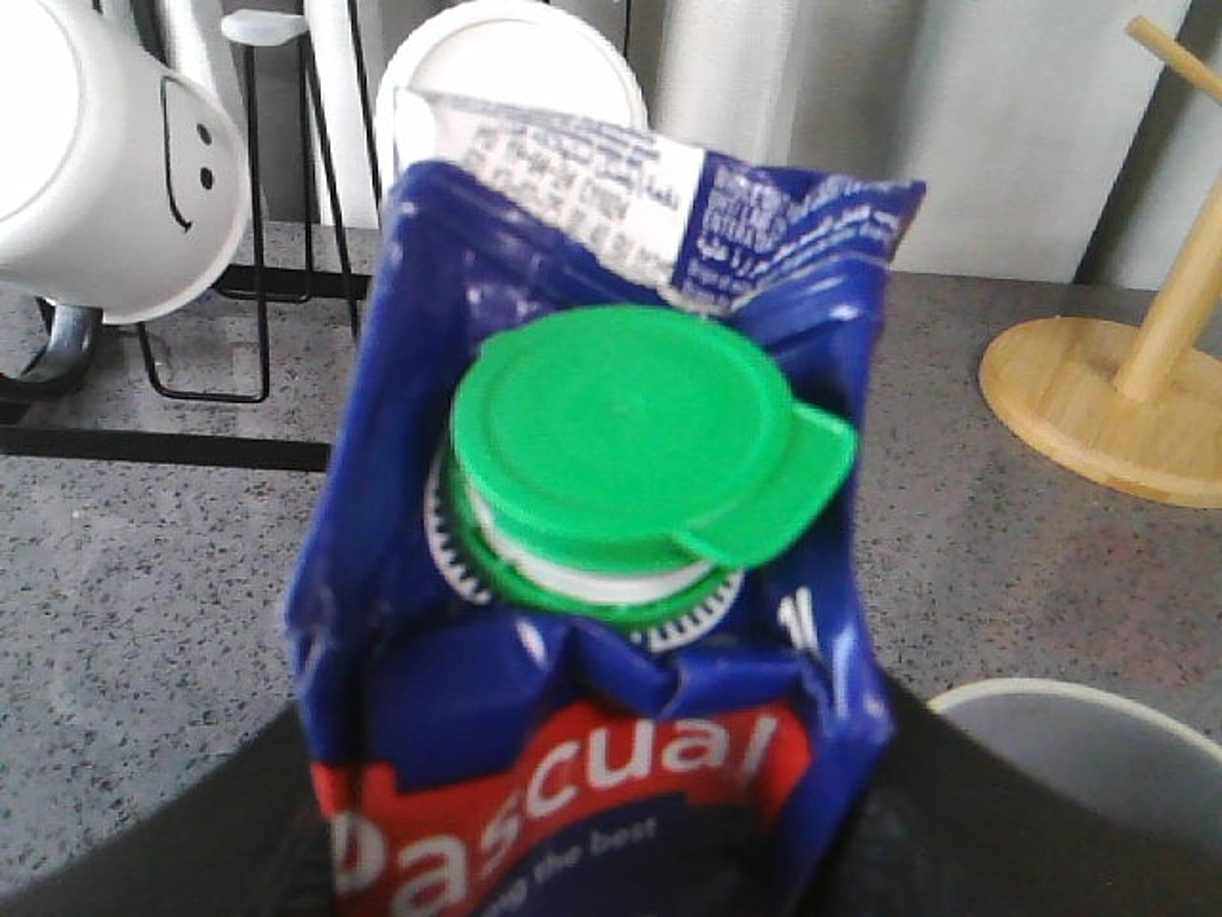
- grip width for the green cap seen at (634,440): 3.1cm
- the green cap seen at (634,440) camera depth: 7.3cm
